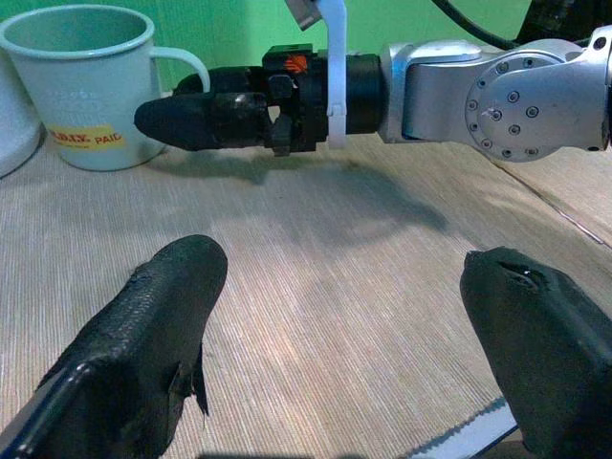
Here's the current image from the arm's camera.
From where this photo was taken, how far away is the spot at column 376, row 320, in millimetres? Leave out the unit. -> 196
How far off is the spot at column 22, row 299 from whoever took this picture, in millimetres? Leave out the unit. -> 187
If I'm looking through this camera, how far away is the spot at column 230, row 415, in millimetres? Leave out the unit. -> 159
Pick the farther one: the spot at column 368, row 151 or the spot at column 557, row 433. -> spot at column 368, row 151
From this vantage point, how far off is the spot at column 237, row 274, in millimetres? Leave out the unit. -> 209
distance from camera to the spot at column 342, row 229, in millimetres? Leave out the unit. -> 241
